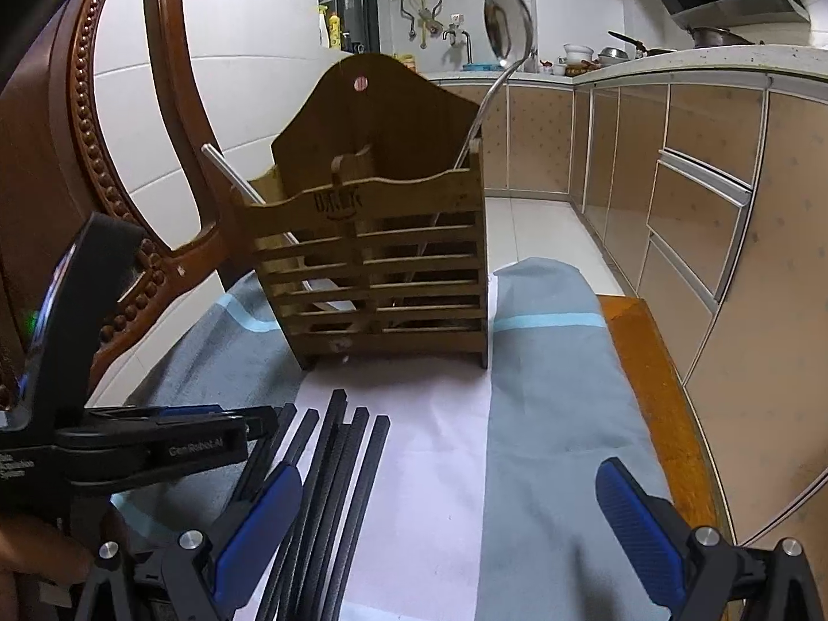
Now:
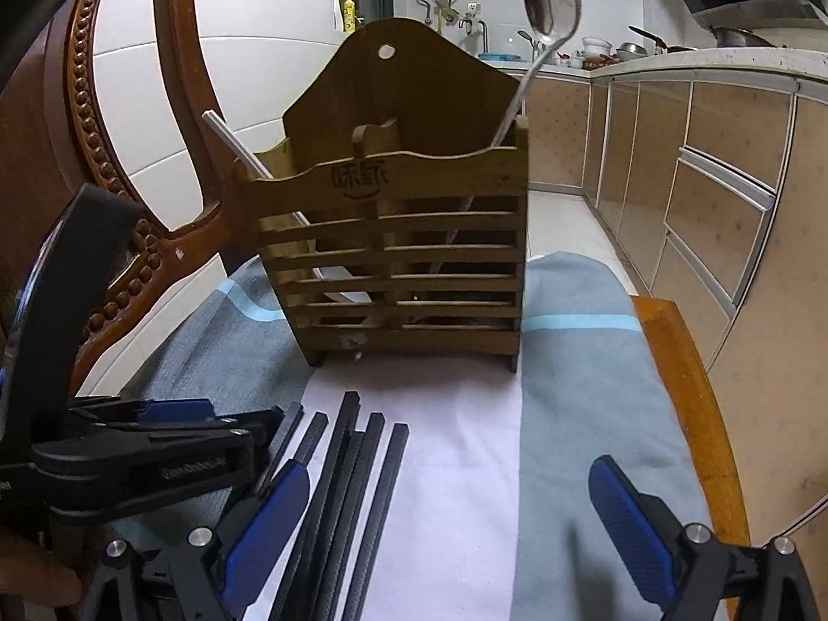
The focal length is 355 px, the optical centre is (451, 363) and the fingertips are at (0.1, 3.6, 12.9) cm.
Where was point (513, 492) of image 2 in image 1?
[481, 470]
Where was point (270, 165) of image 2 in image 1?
[262, 191]
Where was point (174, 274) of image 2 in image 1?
[176, 289]
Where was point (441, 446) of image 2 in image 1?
[419, 433]
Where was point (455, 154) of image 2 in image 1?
[418, 178]
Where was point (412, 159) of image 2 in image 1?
[382, 185]
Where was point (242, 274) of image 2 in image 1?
[238, 288]
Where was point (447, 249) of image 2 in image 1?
[418, 260]
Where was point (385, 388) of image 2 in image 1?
[369, 386]
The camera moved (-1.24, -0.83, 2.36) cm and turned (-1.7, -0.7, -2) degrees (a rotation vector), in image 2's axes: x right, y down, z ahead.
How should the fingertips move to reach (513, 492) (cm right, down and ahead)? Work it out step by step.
Match in image 1: (481, 470)
Lens distortion: too large to triangulate
Estimated depth ~ 14.9 cm
Right of the camera ~ 2.8 cm
Down from the camera ~ 5.8 cm
From the fingertips = (right, down, depth) - fingertips = (2.8, 5.8, 14.9) - (0.1, 3.6, 12.9) = (2.7, 2.2, 2.0) cm
Between the fingers? no
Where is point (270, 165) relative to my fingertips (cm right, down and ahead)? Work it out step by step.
Match in image 1: (262, 191)
Lens distortion: too large to triangulate
Estimated depth ~ 15.8 cm
Right of the camera ~ -10.2 cm
Down from the camera ~ -11.1 cm
From the fingertips = (right, down, depth) - fingertips = (-10.2, -11.1, 15.8) - (0.1, 3.6, 12.9) = (-10.3, -14.7, 2.9) cm
Between the fingers? no
